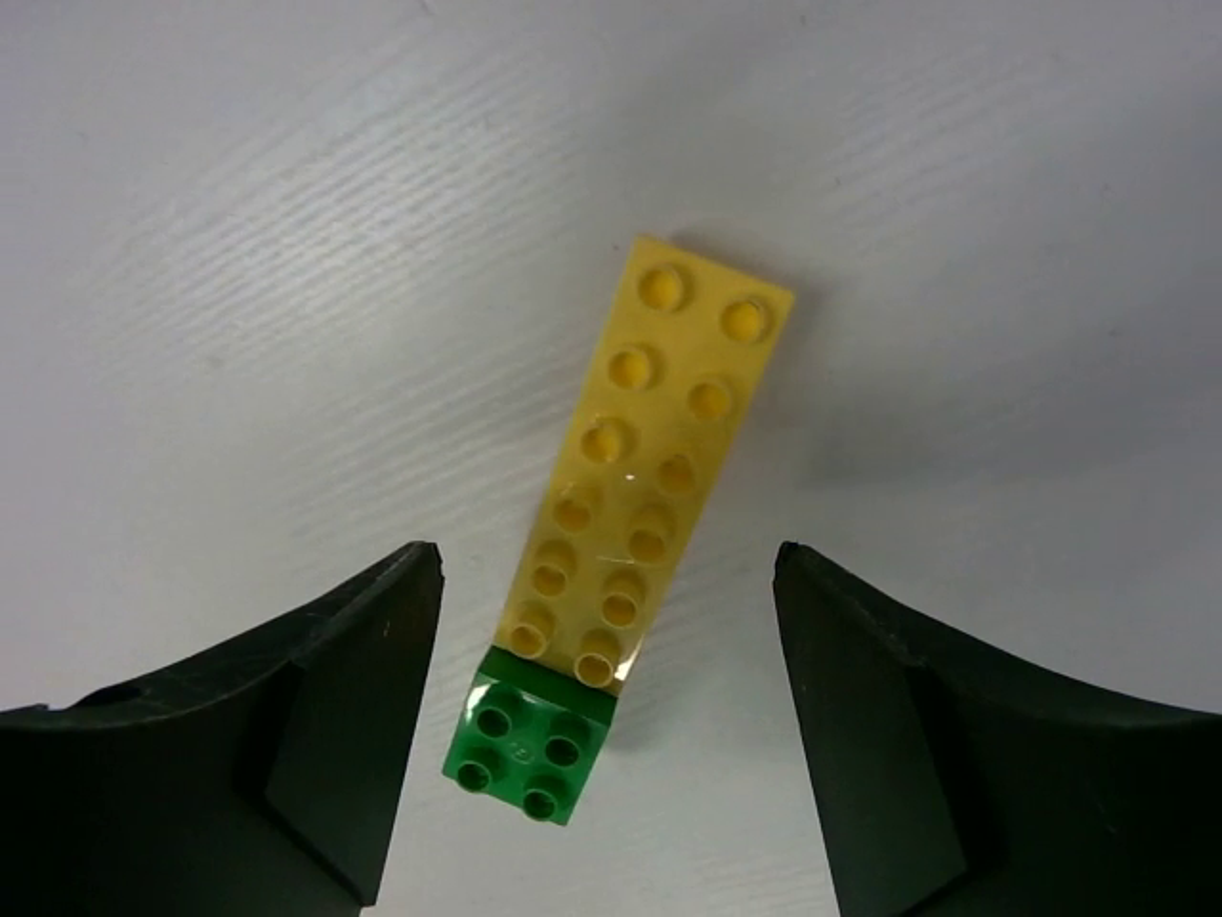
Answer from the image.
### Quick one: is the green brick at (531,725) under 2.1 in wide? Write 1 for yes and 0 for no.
1

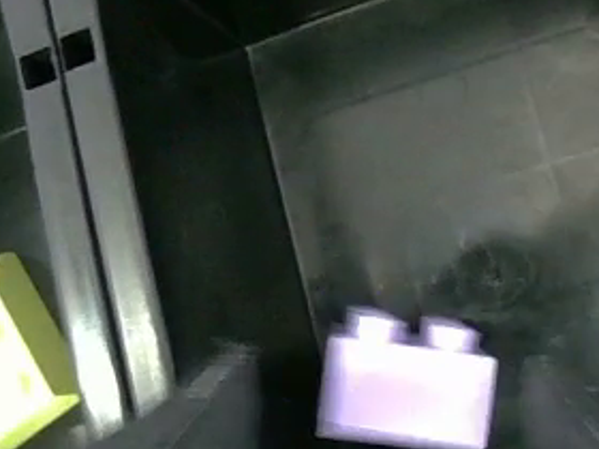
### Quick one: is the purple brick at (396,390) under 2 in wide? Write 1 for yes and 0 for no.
1

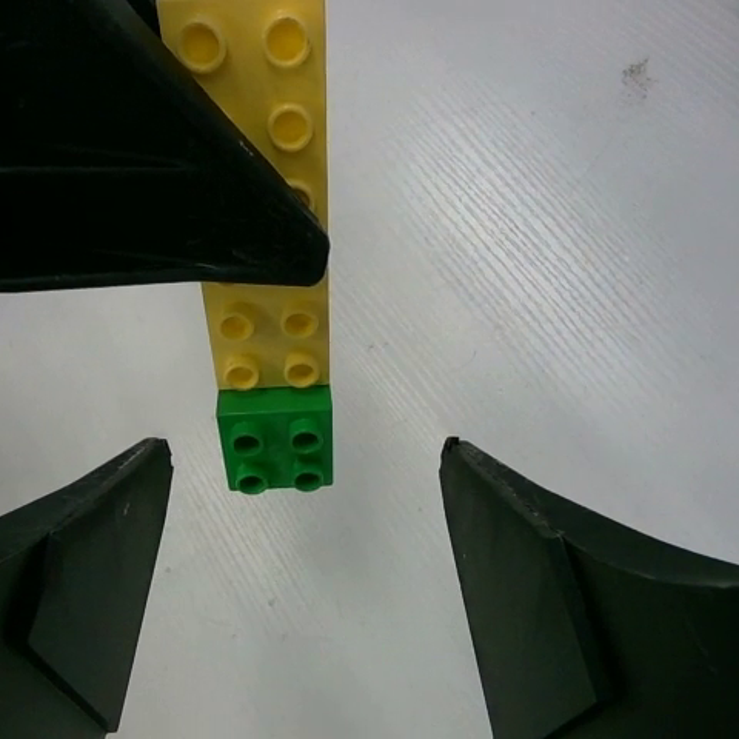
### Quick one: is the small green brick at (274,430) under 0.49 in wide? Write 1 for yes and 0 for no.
0

